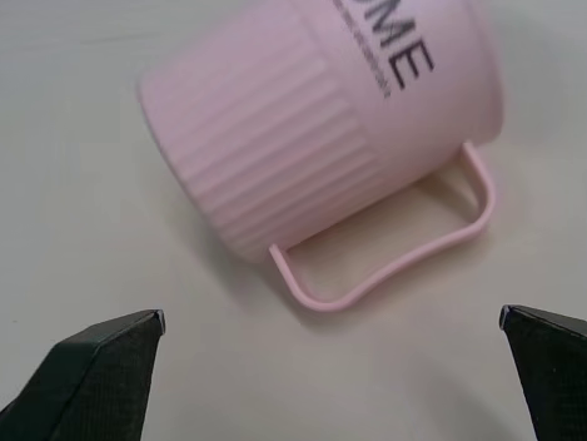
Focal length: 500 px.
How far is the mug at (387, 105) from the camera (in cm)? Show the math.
Physical span ≈ 9.6 cm
Edges: (199, 210), (491, 47)
Span in pixels = √((491 - 199)² + (210 - 47)²) = 334 px
Depth = focal length × physical span / span in pixels = 500 × 9.6 / 334 = 14.4 cm
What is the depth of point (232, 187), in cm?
14.6
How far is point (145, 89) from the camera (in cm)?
15.1
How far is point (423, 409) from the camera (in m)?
0.144
